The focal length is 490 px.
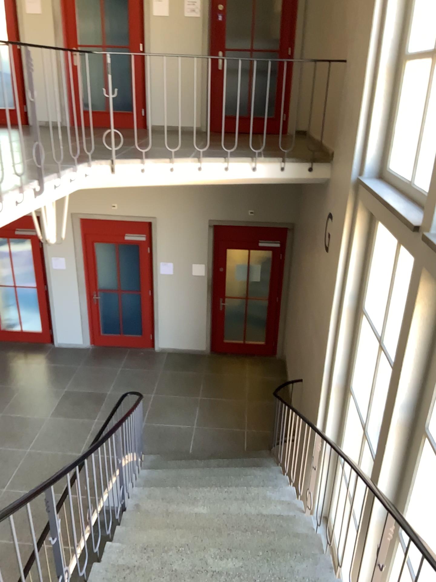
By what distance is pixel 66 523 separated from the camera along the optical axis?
266 centimetres

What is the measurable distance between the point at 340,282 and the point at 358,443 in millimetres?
1470

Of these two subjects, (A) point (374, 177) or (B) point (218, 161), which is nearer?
(A) point (374, 177)

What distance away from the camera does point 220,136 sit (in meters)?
4.84

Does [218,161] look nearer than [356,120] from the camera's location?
No

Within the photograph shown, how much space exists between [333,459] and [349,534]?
65 cm

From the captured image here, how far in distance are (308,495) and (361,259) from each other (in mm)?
2161

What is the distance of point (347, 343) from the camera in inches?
182

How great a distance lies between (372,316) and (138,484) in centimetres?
268

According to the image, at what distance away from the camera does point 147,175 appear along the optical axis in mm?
4738

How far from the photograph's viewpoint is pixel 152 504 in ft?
13.9

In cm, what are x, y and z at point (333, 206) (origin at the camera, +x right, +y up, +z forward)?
(119, 79, 496)

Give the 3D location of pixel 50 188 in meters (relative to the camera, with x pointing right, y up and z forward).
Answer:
(-1.33, 0.76, 3.86)

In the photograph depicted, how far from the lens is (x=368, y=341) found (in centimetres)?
419

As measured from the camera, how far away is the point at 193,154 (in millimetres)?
4867

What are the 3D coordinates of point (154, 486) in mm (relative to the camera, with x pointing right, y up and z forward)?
(-597, -1920, 4629)

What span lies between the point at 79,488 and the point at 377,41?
382cm

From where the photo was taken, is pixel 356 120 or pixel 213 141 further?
pixel 213 141

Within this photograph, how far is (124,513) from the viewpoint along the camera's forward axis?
13.3 feet

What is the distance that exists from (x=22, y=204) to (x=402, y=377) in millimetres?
2783

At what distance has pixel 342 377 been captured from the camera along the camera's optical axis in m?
4.68
